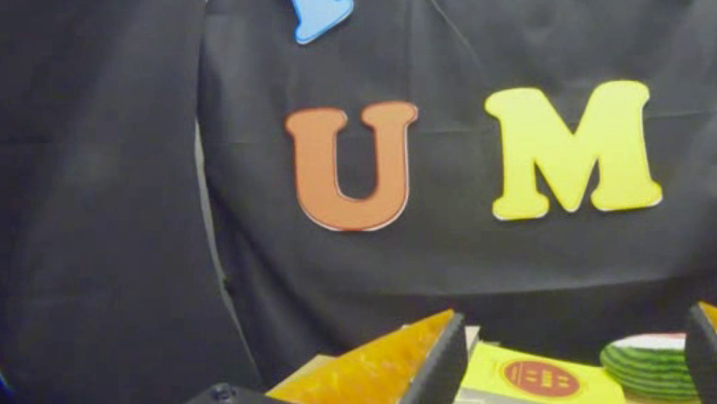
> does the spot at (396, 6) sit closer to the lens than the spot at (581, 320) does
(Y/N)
N.
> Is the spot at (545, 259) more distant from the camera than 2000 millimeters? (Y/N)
N.
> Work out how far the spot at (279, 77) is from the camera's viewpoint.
1163 millimeters.
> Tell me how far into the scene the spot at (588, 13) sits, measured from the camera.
802 millimeters.
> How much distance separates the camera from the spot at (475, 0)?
915 millimeters.
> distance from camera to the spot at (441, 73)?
964 millimeters.
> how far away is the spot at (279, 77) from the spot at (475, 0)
556 millimeters.
